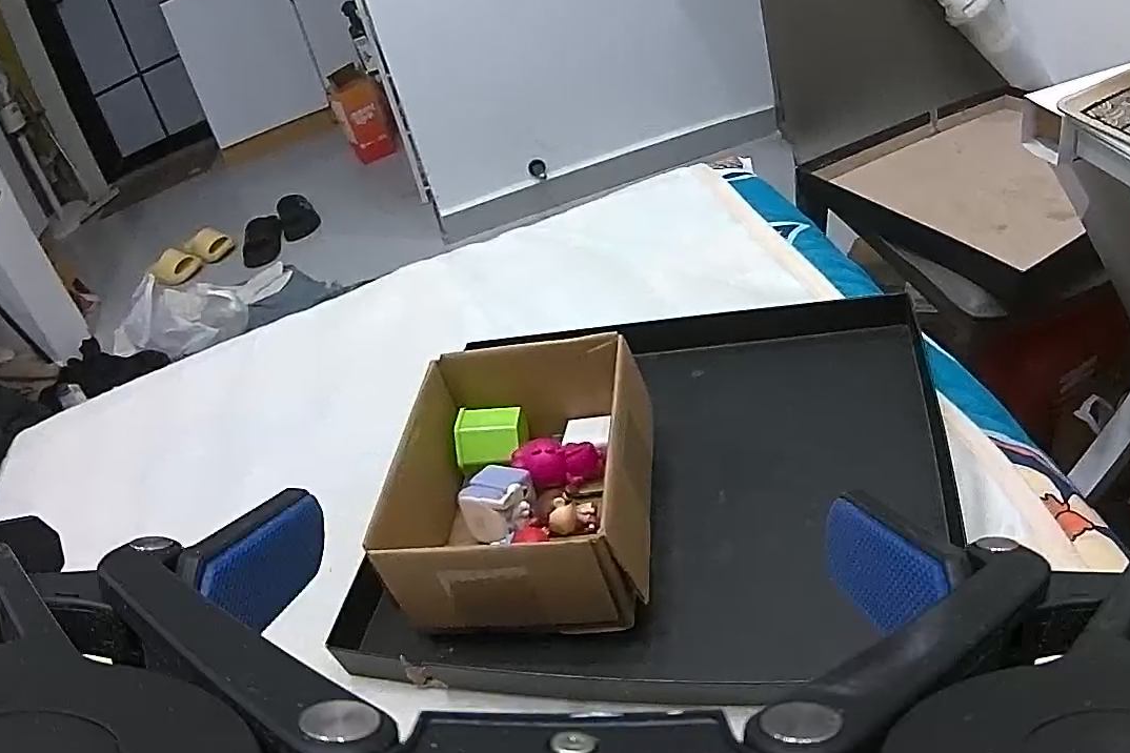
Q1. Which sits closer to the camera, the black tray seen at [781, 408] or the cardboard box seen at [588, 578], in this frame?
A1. the cardboard box

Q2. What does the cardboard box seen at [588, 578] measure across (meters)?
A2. 0.180 m

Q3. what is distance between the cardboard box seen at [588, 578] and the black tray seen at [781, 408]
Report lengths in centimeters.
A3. 24.6 cm

